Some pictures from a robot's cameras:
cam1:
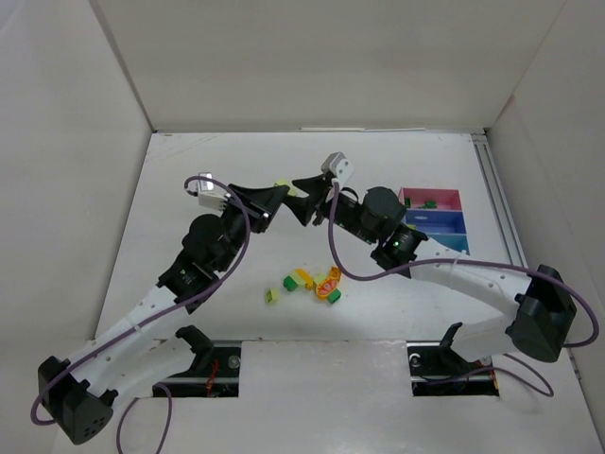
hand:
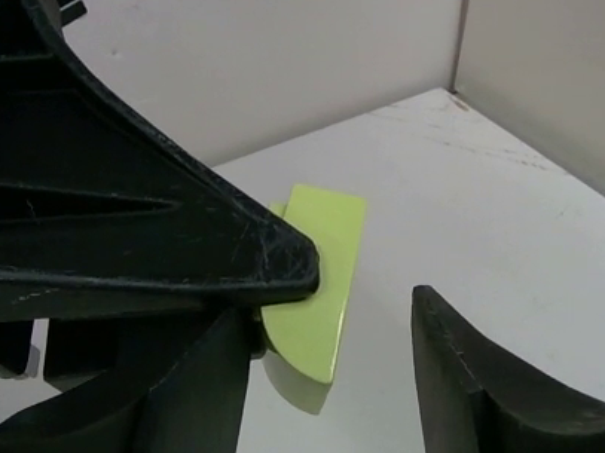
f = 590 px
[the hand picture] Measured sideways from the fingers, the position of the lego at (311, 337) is 0.4 cm left.
